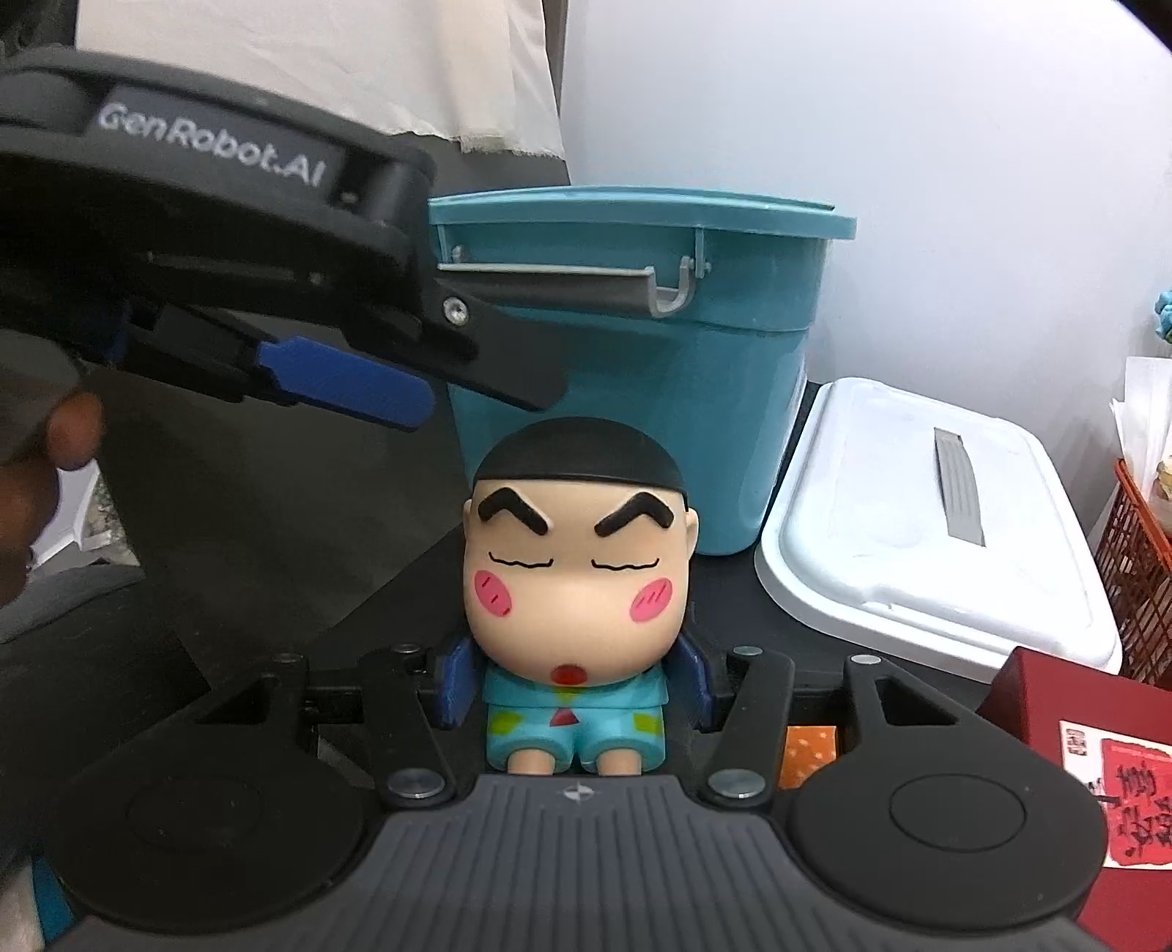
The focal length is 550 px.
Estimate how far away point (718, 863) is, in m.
0.044
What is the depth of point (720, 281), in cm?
16.4
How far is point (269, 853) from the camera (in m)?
0.040
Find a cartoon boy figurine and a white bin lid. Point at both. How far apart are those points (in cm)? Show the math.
Cartoon boy figurine: pixel (578, 586), depth ≈ 10.2 cm
White bin lid: pixel (931, 528), depth ≈ 22.4 cm
Gap across the image ≈ 17.1 cm
Depth gap = 22.4 - 10.2 = 12.2 cm
Total distance = sqrt(gap across the image^2 + depth gap^2) = sqrt(17.1^2 + 12.2^2) = 21.0 cm
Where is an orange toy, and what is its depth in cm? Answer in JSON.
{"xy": [809, 750], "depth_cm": 12.2}
